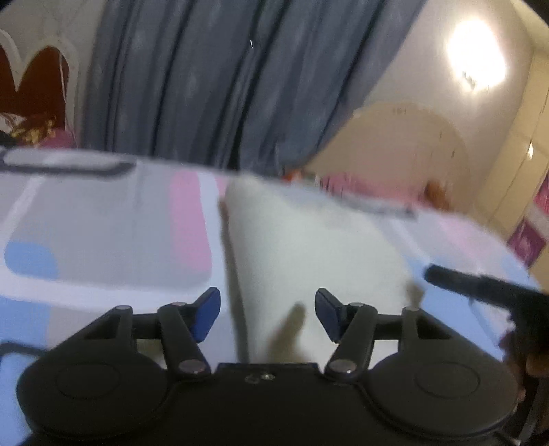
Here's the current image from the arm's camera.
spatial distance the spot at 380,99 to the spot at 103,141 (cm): 148.8
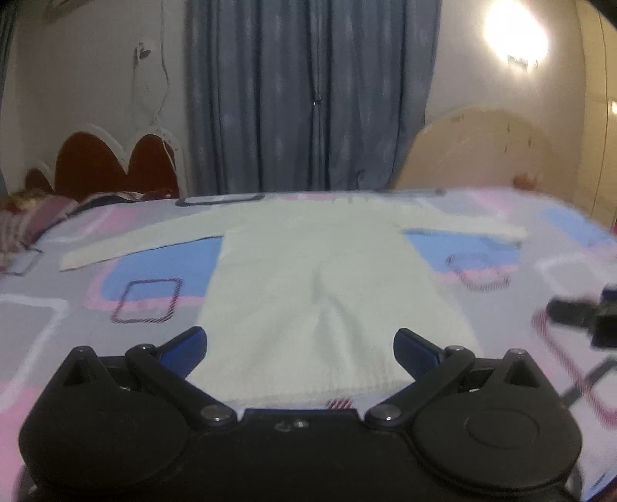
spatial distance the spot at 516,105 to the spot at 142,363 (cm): 247.3
